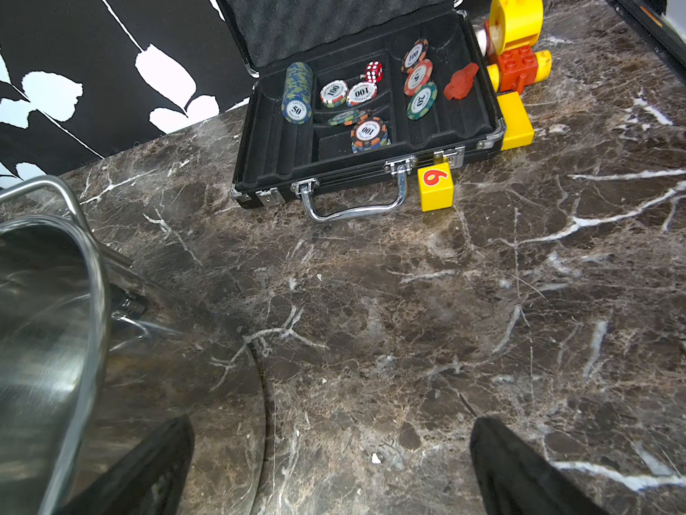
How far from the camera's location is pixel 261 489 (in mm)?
219

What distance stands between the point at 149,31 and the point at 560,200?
55.0cm

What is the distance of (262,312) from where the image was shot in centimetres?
28.6

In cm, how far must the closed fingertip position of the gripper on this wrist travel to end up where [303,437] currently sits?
16.0

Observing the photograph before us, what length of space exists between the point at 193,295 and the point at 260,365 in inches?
4.80

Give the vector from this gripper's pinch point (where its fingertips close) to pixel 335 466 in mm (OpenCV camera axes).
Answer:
(-1, 95, 121)

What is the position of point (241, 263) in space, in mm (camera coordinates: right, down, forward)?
(-116, 7, 319)

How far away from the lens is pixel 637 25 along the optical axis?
321 millimetres

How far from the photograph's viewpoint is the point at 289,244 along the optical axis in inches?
12.32

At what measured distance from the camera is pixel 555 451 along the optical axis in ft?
0.619

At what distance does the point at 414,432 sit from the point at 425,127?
26.8 cm

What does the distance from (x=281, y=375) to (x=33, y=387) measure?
0.752ft

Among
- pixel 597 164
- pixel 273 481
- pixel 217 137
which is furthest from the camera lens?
pixel 217 137

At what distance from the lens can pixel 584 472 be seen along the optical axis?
0.182m

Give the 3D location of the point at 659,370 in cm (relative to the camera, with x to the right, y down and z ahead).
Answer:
(20.6, 6.9, 19.7)

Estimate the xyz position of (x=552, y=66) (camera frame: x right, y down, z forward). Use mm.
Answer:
(220, -188, 321)

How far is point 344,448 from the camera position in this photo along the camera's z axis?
219 millimetres

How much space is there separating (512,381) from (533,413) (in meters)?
0.021

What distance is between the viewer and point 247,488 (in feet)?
0.689

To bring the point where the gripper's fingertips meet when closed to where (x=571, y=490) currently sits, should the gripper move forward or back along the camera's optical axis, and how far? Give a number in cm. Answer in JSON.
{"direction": "back", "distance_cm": 2.9}

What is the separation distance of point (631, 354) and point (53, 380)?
1.571ft

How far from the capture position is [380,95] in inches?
13.66

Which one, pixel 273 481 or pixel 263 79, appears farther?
pixel 263 79

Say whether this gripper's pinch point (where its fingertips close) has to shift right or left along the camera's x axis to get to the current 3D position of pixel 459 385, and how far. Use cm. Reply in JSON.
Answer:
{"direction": "right", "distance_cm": 9.2}

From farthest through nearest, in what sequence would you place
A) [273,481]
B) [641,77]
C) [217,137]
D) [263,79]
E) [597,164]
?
[217,137], [263,79], [641,77], [597,164], [273,481]

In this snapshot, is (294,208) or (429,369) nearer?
(429,369)

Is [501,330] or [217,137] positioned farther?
[217,137]
